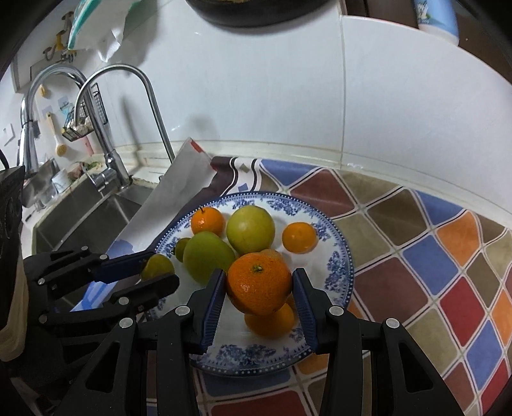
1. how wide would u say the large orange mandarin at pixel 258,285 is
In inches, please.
1.5
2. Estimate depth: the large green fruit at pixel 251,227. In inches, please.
7.2
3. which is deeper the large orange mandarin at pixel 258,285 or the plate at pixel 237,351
plate
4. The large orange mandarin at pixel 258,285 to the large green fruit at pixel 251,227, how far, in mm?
84
